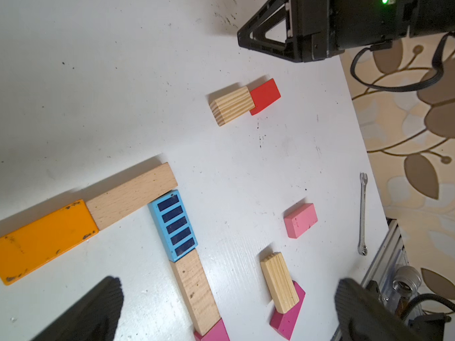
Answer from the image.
the plain wood block at 132,195 fingertip range	13cm
the blue striped block at 175,224 horizontal side vs hand	Left
the orange block at 39,240 side-to-side offset	Left 13cm
camera depth of the blue striped block at 175,224	21cm
fingertip plane to the orange block at 39,240	5cm
